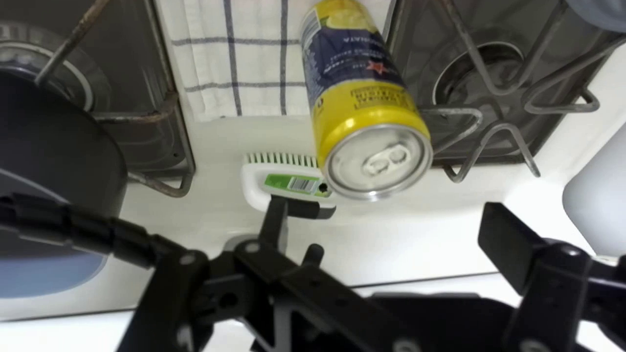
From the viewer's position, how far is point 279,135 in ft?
1.13

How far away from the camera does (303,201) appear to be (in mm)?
336

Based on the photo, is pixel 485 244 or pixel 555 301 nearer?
pixel 555 301

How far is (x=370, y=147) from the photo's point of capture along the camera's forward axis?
0.574ft

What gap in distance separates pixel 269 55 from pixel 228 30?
0.04 m

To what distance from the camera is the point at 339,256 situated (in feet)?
1.44

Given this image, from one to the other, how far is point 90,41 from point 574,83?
421mm

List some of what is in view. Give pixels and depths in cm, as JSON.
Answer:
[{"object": "can", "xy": [367, 88], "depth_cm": 17.9}, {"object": "white brush", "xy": [289, 180], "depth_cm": 35.5}, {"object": "checked towel", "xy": [245, 58], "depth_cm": 27.8}]

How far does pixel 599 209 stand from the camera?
17.11 inches

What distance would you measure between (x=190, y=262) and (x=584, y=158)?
49.4 centimetres

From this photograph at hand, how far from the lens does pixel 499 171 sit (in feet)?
1.43

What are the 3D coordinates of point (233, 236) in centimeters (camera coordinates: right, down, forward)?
(-9.7, 7.0, 42.0)

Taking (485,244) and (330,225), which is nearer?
(485,244)

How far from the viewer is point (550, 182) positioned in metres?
0.46

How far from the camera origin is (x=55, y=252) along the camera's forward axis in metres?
0.28

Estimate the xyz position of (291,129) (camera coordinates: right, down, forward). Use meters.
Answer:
(-0.023, -0.045, 0.342)

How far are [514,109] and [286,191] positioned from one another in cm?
24.0

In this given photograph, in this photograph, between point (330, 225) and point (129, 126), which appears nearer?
point (129, 126)
